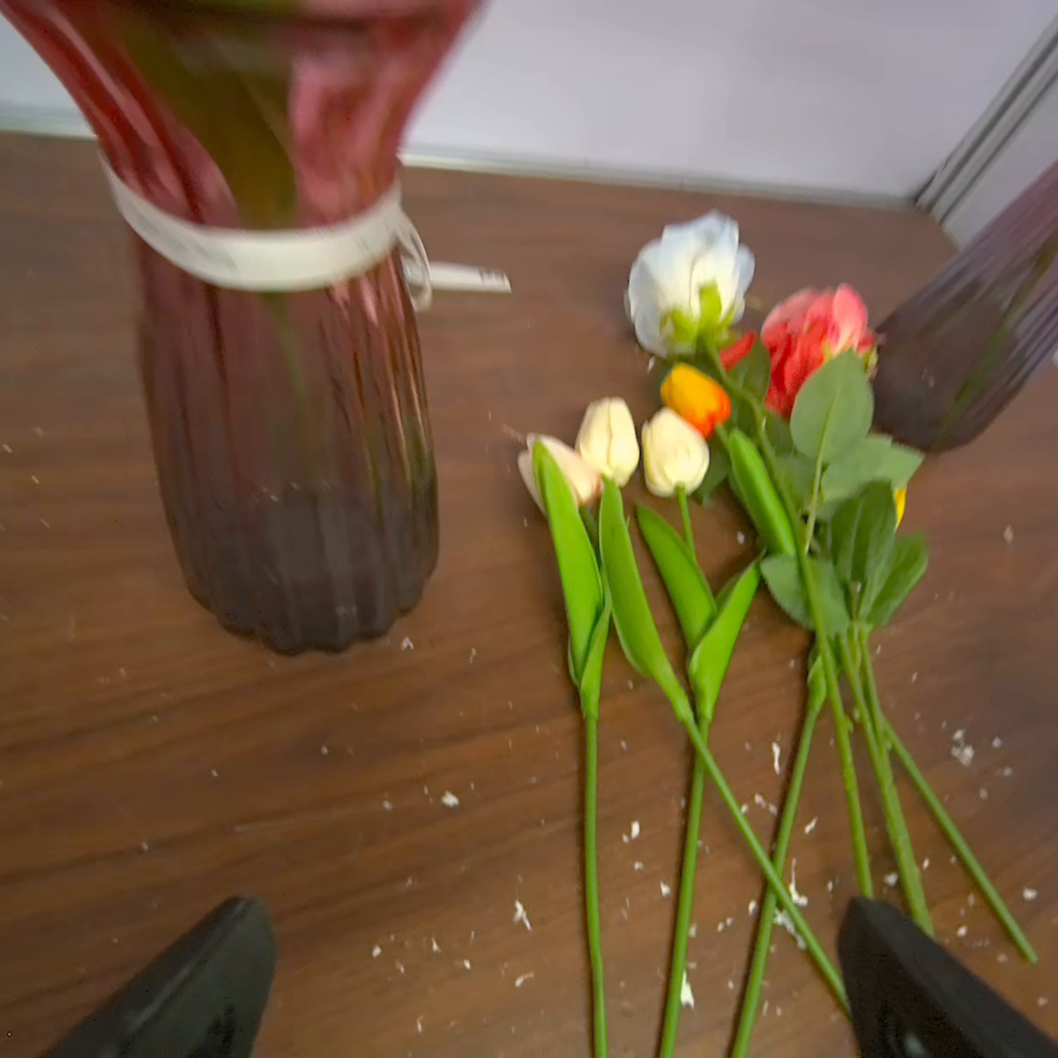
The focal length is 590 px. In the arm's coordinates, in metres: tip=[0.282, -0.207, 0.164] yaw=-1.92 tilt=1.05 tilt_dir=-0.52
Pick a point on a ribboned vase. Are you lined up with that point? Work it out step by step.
Ribboned vase: at (286, 413)
Spot straight below the gripper: (435, 943)
Error right in the image ≈ -0.065 m
Error up in the image ≈ 0.108 m
Image right, in the arm's axes = (cos(yaw), sin(yaw)) = (cos(-1.92), sin(-1.92)) = (-0.342, -0.940)
Image up, in the arm's axes = (-sin(yaw), cos(yaw)) = (0.940, -0.342)
Move = error right · image right + error up · image up = -0.065 · (-0.342, -0.940) + 0.108 · (0.940, -0.342) = (0.124, 0.024) m
Goal = tip + move = (0.282, -0.207) + (0.124, 0.024) = (0.406, -0.183) m
Distance to move = √(0.124² + 0.024²) = 0.126 m
Lined up (within 0.02 m)? 0.126 ≥ 0.02, so no
